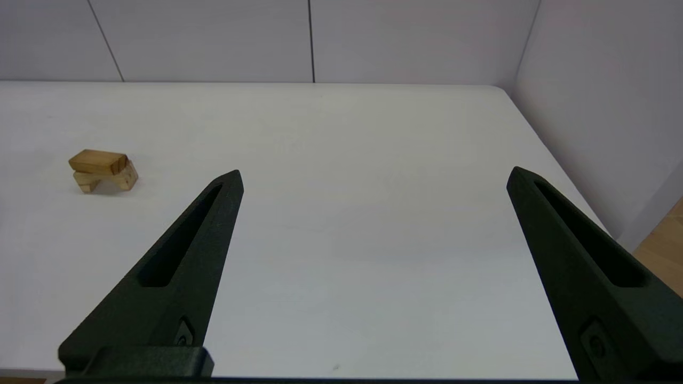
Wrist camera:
What's the distance to pixel (181, 232) from the camera position in cm?
Close to 9.2 centimetres.
Is pixel (133, 292) nearer to the camera than the chunky light-wood arched block at pixel (106, 181), or the other way round?
Pixel (133, 292) sits closer.
I'd like the distance from the camera to pixel (480, 26). Use cm.
It's roughly 60.9 centimetres from the lens.
